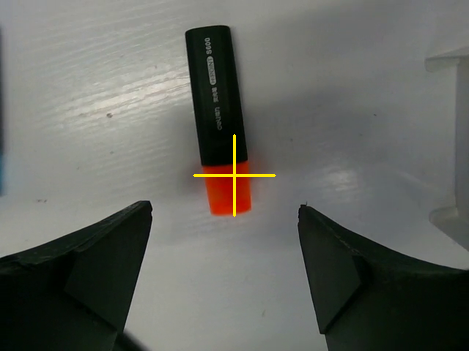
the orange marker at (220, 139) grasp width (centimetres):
2.6
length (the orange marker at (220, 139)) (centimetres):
10.4
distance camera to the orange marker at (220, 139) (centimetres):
16.0
